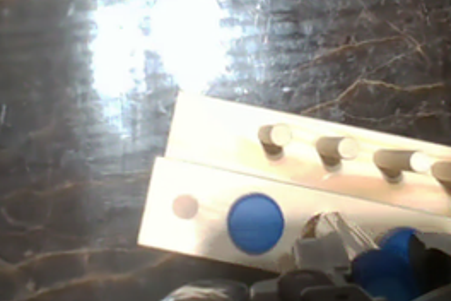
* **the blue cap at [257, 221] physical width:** 2.0 centimeters
